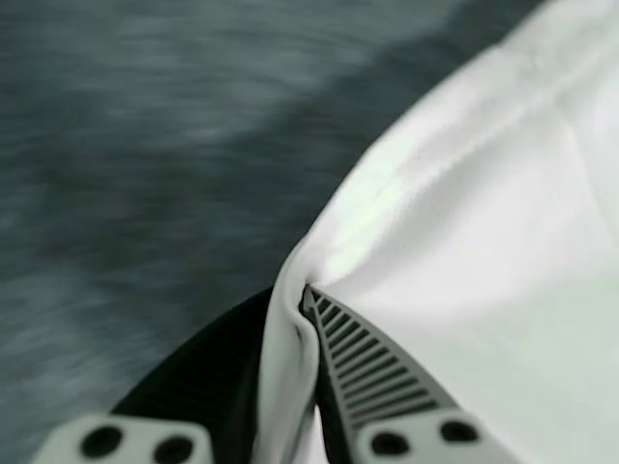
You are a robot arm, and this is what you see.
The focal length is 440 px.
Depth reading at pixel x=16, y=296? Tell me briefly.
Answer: The camera sees pixel x=16, y=296 at a depth of 13.4 cm.
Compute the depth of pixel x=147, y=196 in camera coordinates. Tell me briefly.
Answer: Measured from the camera, pixel x=147, y=196 is 13.1 cm away.
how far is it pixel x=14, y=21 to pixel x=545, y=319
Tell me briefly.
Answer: In the real scene, pixel x=14, y=21 and pixel x=545, y=319 are separated by 18.4 cm, point to point.
